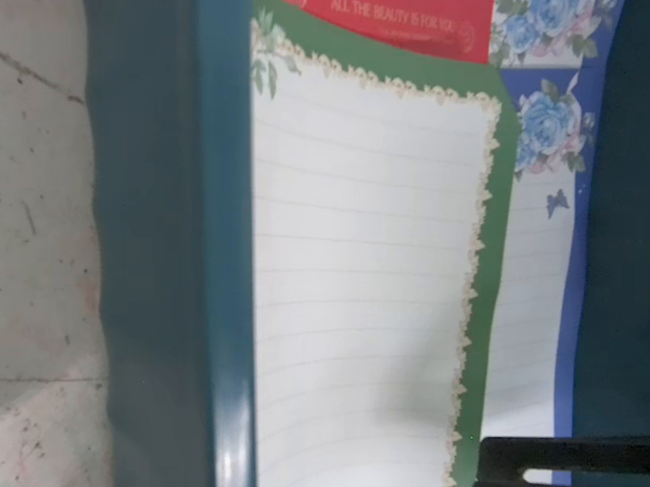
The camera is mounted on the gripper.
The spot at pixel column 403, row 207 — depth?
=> 19 cm
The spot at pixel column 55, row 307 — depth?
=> 11 cm
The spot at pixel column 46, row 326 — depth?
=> 11 cm
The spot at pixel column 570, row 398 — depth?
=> 28 cm
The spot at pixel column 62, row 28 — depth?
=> 11 cm
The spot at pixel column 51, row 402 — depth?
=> 12 cm
